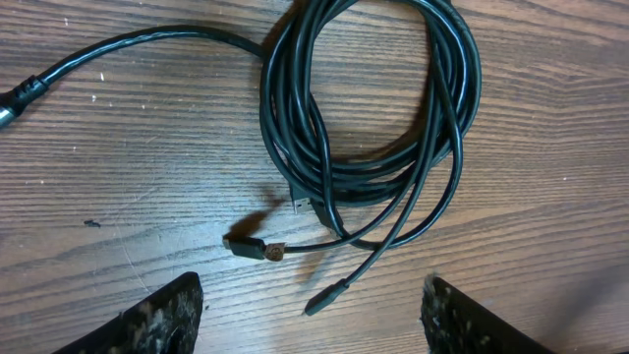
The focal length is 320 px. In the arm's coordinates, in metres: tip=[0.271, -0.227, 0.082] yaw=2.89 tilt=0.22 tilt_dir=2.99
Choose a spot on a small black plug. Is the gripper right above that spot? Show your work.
Small black plug: at (324, 298)
Going straight down, the gripper lands at: (277, 170)
Error right in the image ≈ 0.022 m
Error up in the image ≈ -0.075 m
Image right, in the arm's axes = (cos(yaw), sin(yaw)) = (cos(2.89), sin(2.89)) = (-0.969, 0.249)
Image up, in the arm's axes = (-sin(yaw), cos(yaw)) = (-0.249, -0.969)
Move = error right × image right + error up × image up = 0.022 × (-0.969, 0.249) + (-0.075) × (-0.249, -0.969) = (-0.003, 0.078) m
Target = tip + move = (0.271, -0.227) + (-0.003, 0.078) = (0.268, -0.149) m
Distance to move = √((-0.003)² + 0.078²) = 0.078 m
Lined up (within 0.02 m)? 0.078 ≥ 0.02, so no
